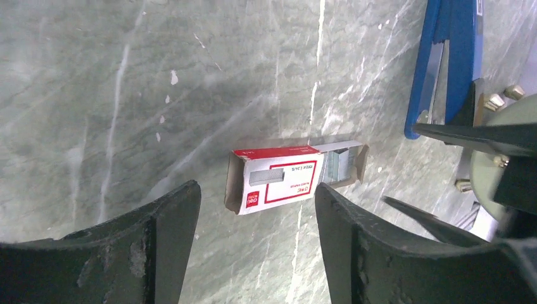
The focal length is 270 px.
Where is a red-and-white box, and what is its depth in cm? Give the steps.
Pixel: (273, 174)
Endpoints: (272, 148), (275, 206)
Apparent size = sqrt((275 - 272)^2 + (206 - 148)^2) = 58 px
True size: about 3.9 cm
Depth = focal length * true size / apparent size = 270 * 3.9 / 58 = 18.2 cm
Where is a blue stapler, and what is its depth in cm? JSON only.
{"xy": [453, 16], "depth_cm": 24.1}
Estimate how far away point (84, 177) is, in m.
0.124
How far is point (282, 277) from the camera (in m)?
0.248
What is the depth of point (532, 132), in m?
0.167
